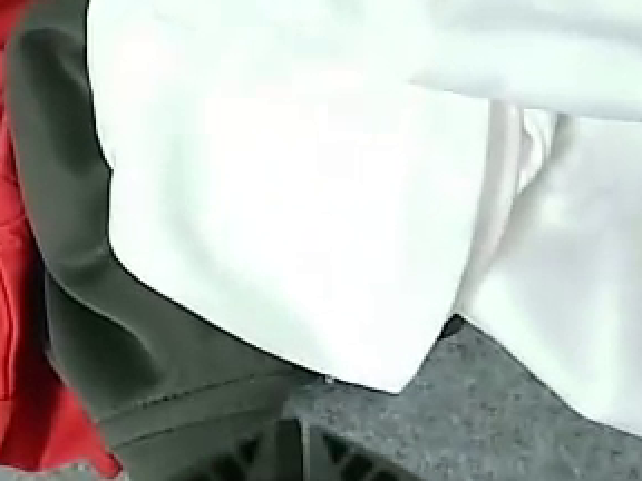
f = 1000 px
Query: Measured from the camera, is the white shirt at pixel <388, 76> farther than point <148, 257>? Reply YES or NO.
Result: NO
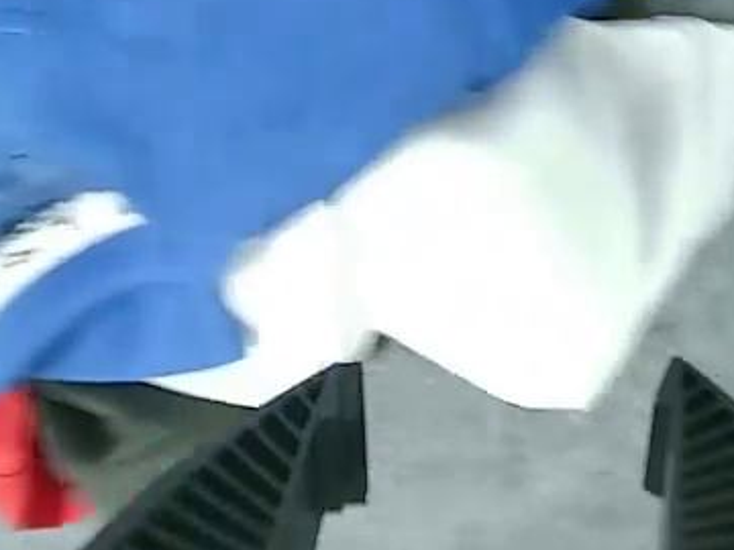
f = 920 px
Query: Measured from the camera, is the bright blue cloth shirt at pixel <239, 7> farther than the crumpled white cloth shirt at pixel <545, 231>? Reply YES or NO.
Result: NO
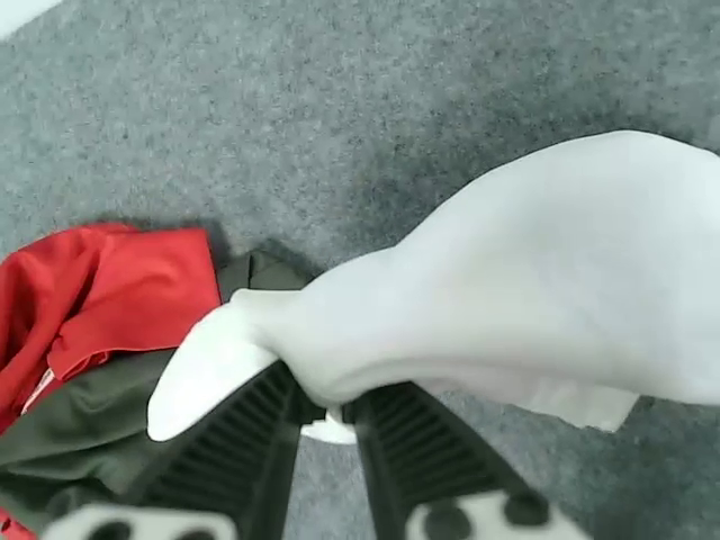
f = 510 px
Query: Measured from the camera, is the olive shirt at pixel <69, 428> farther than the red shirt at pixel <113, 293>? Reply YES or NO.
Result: NO
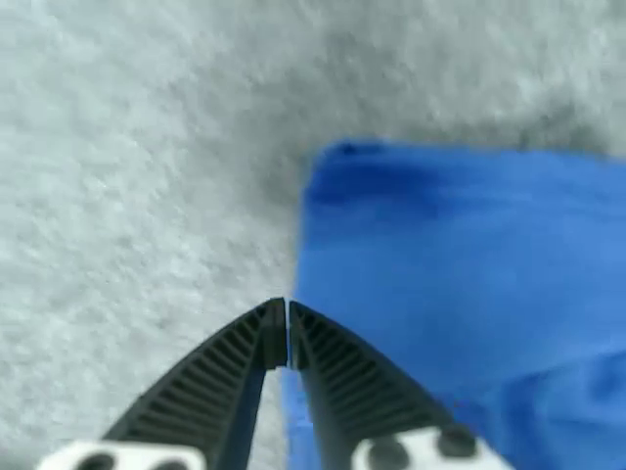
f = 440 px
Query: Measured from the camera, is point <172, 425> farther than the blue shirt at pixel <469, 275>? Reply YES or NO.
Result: NO
